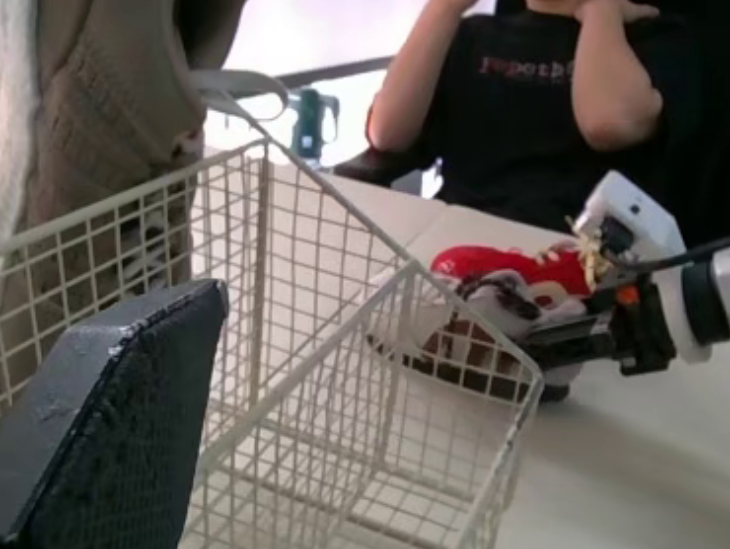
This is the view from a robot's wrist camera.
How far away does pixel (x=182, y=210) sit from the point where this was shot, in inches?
Approximately 11.6 in
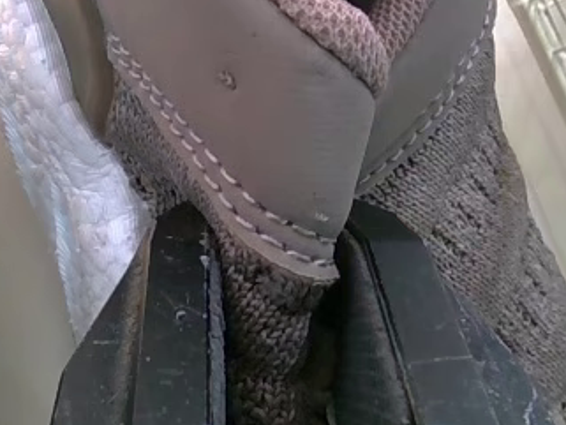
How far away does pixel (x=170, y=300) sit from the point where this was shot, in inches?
Approximately 2.7 in
